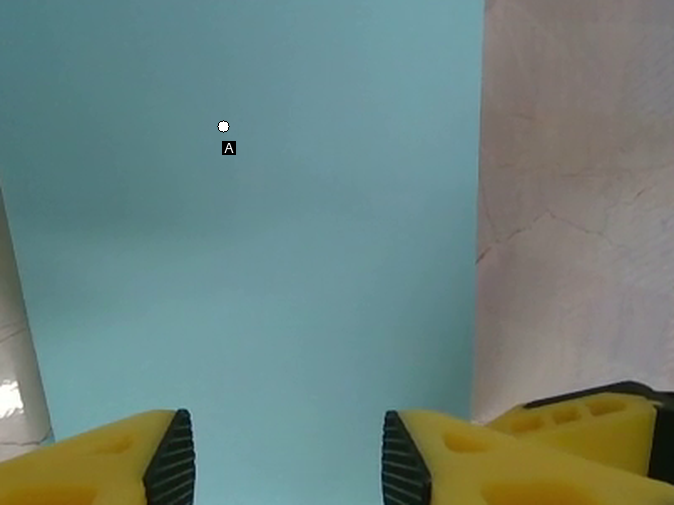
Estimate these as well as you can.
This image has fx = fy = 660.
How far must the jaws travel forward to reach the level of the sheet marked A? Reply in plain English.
Projected onto the approach axis, the distance from the fingertips to the sheet marked A comes to 4.7 centimeters.

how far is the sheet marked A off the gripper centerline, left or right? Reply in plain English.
The side-to-side move that centers the gripper on the sheet marked A is 1.1 centimeters left.

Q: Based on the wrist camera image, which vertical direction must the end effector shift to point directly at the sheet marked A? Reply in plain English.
From the wrist cam's viewpoint, getting the tool on the sheet marked A means going up.

